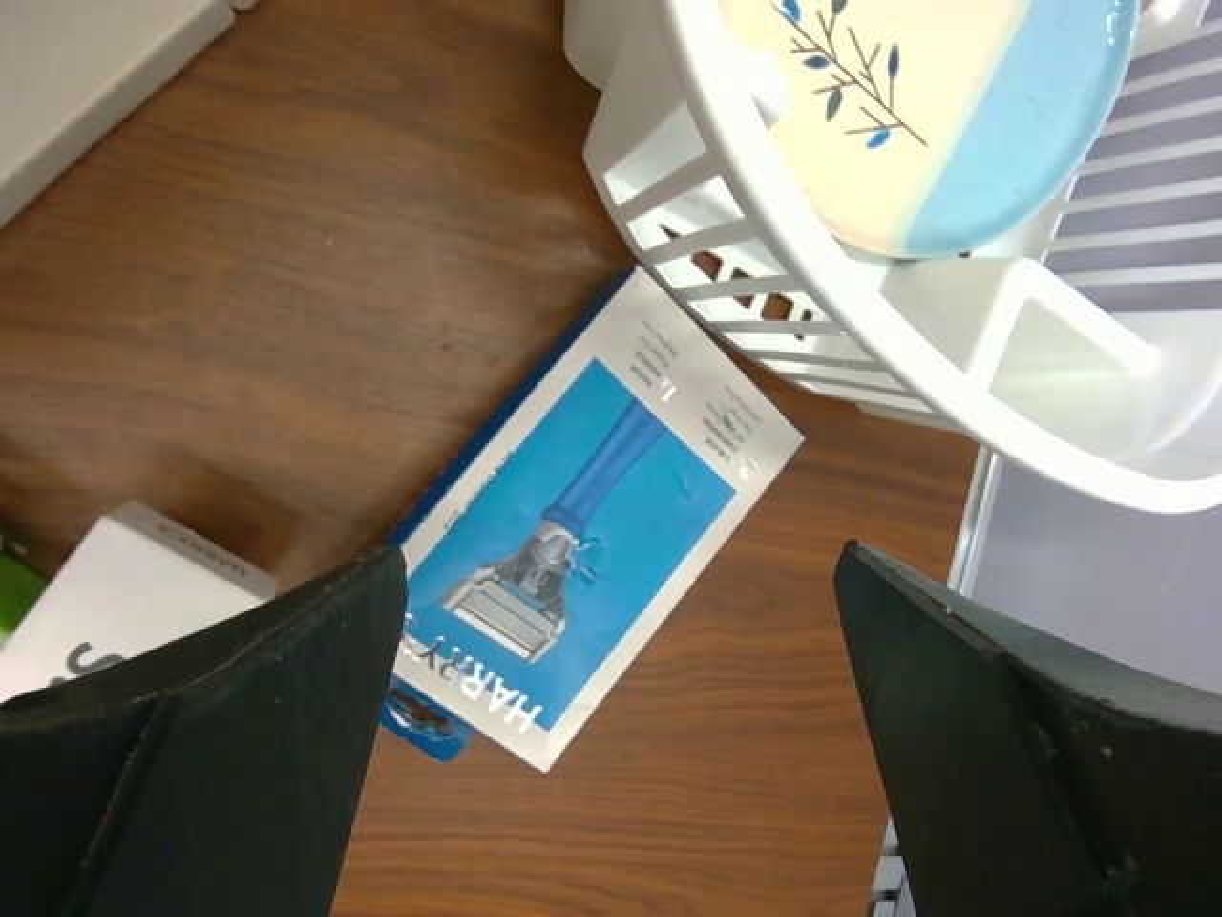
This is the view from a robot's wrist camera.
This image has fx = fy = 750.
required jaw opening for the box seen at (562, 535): 4.5 in
